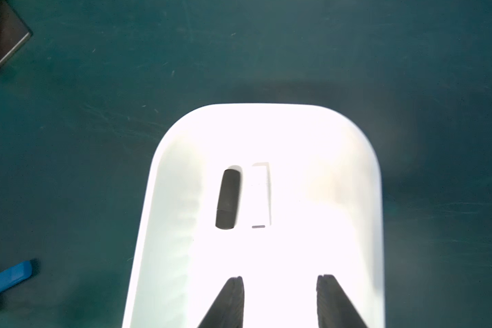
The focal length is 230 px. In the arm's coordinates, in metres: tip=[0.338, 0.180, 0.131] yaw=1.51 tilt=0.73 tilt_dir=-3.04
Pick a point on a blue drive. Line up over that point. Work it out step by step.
Blue drive: pixel (17, 273)
Where the gripper would land: (294, 260)
Gap right in the image ≈ -0.283 m
Gap up in the image ≈ -0.017 m
Image right, in the arm's axes = (cos(yaw), sin(yaw)) = (cos(1.51), sin(1.51)) = (0.061, 0.998)
Image up, in the arm's axes = (-sin(yaw), cos(yaw)) = (-0.998, 0.061)
Move = gap right · image right + gap up · image up = -0.283 · (0.061, 0.998) + (-0.017) · (-0.998, 0.061) = (0.000, -0.283) m
New position = tip + move = (0.338, 0.180) + (0.000, -0.283) = (0.338, -0.103) m
Length of the move = √(0.000² + (-0.283)²) = 0.283 m
Lined up already (within 0.02 m)? 0.283 ≥ 0.02, so no
